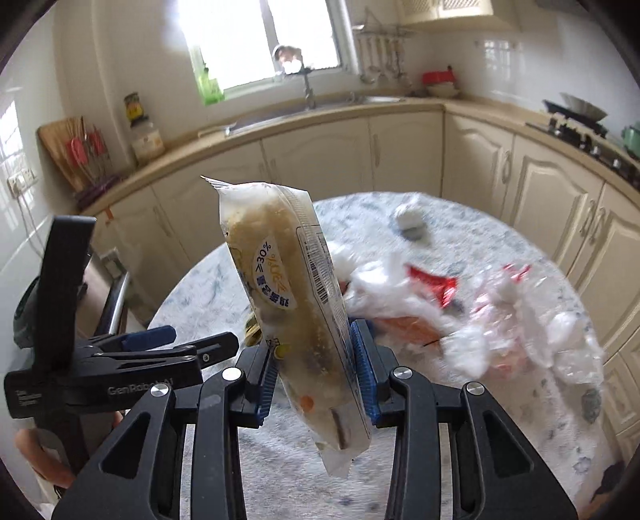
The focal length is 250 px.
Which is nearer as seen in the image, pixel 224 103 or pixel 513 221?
pixel 513 221

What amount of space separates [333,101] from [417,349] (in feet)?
4.501

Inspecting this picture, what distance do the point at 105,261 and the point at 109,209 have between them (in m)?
0.274

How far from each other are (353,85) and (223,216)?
1.536m

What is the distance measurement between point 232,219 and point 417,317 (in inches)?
5.47

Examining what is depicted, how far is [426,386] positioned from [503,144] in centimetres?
103.3

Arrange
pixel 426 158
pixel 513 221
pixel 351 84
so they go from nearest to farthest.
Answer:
1. pixel 513 221
2. pixel 426 158
3. pixel 351 84

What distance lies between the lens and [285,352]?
0.096 metres

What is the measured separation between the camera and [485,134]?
72.2cm

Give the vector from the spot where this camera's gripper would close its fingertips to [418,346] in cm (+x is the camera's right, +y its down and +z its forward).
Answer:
(7.5, 2.5, 3.3)

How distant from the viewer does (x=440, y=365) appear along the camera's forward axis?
152mm

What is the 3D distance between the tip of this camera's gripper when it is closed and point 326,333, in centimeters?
3.4

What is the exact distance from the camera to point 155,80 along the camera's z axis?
0.799 m

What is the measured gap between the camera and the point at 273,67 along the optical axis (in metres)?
1.102

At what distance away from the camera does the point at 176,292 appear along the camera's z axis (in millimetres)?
309

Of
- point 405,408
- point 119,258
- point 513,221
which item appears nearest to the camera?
point 405,408

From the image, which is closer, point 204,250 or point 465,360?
point 465,360

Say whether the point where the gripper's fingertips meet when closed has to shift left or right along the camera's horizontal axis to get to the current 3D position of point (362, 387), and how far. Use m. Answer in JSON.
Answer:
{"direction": "right", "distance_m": 0.017}

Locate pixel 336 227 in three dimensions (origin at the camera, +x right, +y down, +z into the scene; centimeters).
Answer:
(3.1, -5.0, 34.9)

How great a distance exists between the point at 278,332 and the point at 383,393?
4.6 centimetres

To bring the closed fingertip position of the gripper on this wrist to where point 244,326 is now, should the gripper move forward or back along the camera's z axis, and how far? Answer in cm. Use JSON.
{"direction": "forward", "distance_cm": 11.7}

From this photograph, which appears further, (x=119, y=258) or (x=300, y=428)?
(x=119, y=258)

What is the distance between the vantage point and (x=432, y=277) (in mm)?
234

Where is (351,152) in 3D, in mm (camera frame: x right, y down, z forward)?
(145, -428, 883)

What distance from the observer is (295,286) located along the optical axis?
0.092 meters

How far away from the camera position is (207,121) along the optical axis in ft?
3.517

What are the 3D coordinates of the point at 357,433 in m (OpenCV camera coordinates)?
(0.023, 0.089, 0.105)
